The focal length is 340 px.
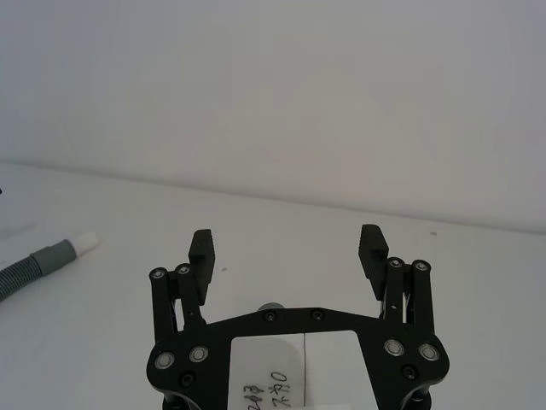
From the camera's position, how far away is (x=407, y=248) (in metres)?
0.413

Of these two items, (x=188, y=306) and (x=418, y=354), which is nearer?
(x=418, y=354)

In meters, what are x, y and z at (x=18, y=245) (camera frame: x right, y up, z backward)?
(-0.296, -0.047, -0.383)

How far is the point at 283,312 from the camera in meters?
0.125

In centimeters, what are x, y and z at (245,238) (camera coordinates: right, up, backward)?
(-3.6, -4.2, -41.5)

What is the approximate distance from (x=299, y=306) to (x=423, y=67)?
29.1cm

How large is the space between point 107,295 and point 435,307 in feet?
1.084

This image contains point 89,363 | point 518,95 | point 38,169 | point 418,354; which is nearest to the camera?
point 418,354

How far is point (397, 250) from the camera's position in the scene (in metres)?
0.407

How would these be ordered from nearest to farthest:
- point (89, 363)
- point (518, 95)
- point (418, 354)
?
1. point (418, 354)
2. point (89, 363)
3. point (518, 95)

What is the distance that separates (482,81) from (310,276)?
28.6cm

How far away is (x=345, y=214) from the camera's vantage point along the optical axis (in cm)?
46.8

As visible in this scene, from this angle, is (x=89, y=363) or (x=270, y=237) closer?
(x=89, y=363)

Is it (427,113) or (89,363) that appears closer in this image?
(89,363)

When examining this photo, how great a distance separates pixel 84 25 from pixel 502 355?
1.893 ft

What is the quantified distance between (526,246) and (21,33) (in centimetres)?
70.5

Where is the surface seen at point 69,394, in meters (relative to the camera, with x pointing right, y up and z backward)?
(-0.157, -0.145, -0.254)

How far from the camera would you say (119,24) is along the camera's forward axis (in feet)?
1.323

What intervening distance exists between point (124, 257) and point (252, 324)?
0.303m

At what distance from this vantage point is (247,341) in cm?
11.5

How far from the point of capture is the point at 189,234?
415mm

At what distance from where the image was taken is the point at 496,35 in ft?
1.116

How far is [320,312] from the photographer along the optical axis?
0.125 meters
